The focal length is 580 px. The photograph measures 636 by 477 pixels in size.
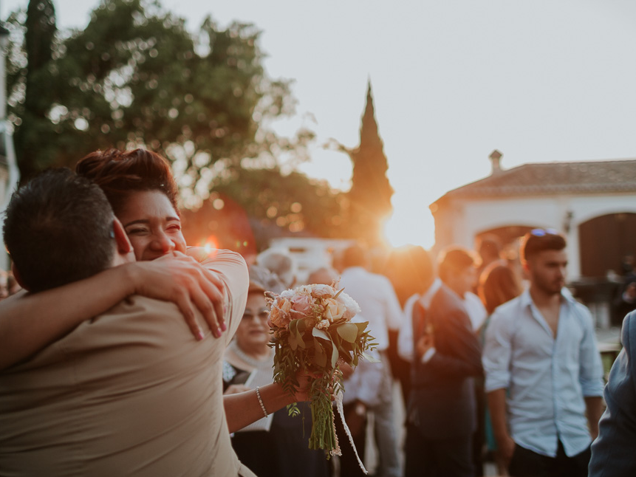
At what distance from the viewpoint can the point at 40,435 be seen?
1.30m

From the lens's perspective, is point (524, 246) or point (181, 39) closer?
point (524, 246)

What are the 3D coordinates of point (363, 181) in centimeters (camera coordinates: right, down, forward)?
(305, -390, 3929)

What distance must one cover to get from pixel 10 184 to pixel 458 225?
61.7 ft

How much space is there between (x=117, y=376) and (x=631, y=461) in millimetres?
1404

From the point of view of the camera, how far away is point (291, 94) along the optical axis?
2762cm

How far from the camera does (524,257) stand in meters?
4.04

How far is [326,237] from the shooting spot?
3600cm

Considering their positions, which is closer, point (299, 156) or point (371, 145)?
point (299, 156)

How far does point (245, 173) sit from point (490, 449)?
66.6ft

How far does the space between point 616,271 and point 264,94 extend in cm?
1817

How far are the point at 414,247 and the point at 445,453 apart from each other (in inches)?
103

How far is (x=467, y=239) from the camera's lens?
26.8m

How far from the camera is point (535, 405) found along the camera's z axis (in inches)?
145

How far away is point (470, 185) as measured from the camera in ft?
93.0

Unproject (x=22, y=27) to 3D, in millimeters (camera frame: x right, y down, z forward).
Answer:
(-13690, -9771, 26277)

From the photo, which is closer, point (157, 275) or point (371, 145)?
point (157, 275)

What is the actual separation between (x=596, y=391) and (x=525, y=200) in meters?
24.3

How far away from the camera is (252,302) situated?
10.8 ft

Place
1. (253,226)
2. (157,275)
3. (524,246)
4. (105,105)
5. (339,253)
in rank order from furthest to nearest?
1. (105,105)
2. (253,226)
3. (339,253)
4. (524,246)
5. (157,275)

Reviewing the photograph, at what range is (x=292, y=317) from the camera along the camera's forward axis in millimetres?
2059

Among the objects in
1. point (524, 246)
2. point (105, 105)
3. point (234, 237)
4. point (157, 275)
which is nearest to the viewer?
point (157, 275)

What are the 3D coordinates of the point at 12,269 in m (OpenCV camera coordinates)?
(-0.75, 0.08, 1.38)
